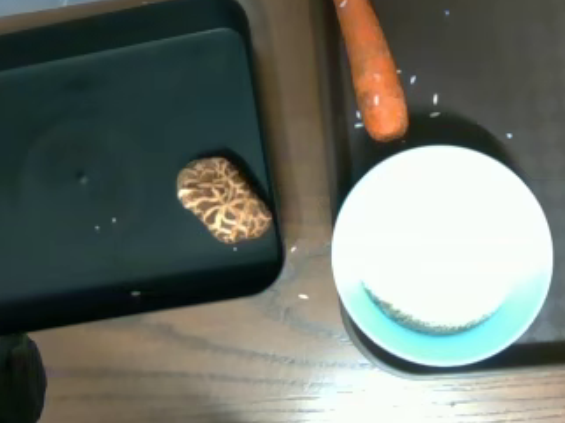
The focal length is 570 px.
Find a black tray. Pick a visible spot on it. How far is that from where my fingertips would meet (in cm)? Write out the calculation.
Where the fingertips would meet: pixel (307, 362), depth ≈ 9.5 cm
Black tray: pixel (21, 136), depth ≈ 38.8 cm
Ahead = object depth - fingertip depth = 38.8 - 9.5 = 29.3 cm
Right of the fingertips ≈ -19.8 cm
Down from the fingertips ≈ -5.0 cm
Straight-line distance = sqrt(ahead^2 + right^2 + down^2) = sqrt(29.3^2 + (-19.8)^2 + (-5.0)^2) = 35.7 cm
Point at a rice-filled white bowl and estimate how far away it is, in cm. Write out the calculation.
Location: (443, 253)
Edges: (332, 256), (551, 256)
Size in the image = 551 - 332 = 219 px
True size ≈ 12.1 cm
Depth = focal length * true size / size in the image = 570 * 12.1 / 219 = 31.5 cm
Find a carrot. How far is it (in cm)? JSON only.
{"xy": [381, 99], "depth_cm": 34.3}
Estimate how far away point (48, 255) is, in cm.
37.8
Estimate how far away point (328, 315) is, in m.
0.36
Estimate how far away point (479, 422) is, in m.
0.35
